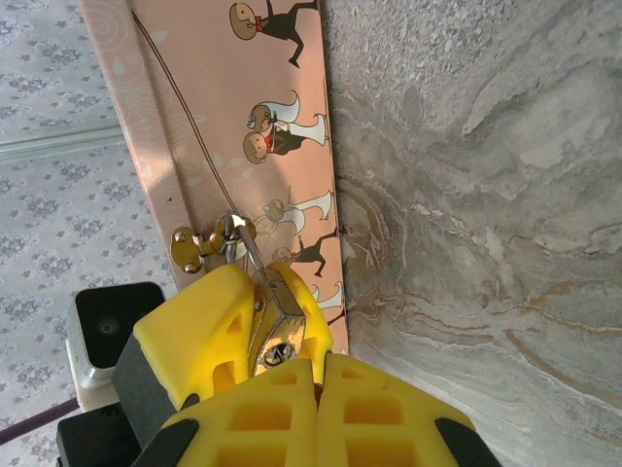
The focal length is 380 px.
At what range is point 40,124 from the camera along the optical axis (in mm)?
687

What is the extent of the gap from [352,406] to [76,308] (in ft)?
0.50

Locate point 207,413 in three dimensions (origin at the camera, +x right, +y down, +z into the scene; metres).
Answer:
(-0.019, 0.032, 0.067)

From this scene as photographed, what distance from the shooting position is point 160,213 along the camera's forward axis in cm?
13.8

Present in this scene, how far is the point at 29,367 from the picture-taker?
2.053 ft

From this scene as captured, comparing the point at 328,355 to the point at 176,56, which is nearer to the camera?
the point at 328,355

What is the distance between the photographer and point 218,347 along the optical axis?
107 mm

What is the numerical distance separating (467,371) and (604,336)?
57 mm

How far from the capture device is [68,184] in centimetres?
71.8

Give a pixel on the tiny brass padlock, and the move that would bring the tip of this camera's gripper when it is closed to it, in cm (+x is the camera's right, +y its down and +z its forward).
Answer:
(283, 326), offset (-1.0, -0.8, 1.7)

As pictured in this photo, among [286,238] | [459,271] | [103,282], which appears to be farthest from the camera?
[103,282]

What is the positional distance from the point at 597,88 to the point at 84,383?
20.6 cm

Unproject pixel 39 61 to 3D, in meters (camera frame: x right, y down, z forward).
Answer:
(-0.409, -0.258, 0.563)

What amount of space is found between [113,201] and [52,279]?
6.86 inches

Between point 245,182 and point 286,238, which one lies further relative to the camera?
point 286,238

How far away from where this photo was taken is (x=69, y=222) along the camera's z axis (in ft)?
2.30

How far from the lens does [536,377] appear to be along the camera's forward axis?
0.351ft

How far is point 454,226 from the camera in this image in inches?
4.79
